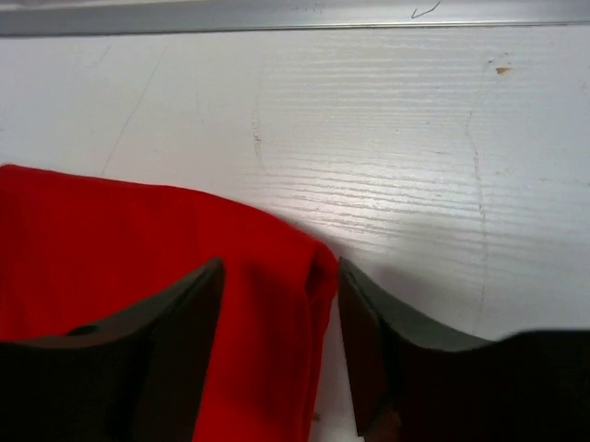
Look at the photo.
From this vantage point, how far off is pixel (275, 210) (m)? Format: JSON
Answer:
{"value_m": 0.209}
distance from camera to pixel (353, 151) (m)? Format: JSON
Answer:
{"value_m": 0.196}
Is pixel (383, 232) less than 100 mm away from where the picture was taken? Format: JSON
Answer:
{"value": false}
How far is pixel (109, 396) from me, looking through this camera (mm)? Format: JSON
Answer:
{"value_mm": 57}
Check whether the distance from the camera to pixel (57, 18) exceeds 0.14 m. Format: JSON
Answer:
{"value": true}
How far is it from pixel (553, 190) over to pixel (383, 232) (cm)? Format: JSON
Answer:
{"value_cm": 8.0}
